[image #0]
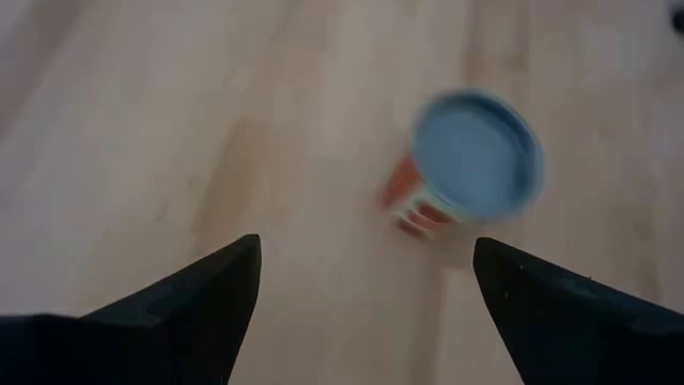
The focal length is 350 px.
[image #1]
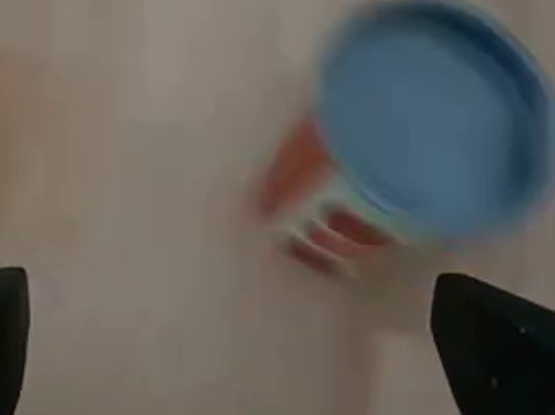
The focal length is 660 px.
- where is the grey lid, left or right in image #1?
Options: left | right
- right
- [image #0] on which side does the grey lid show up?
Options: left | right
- right
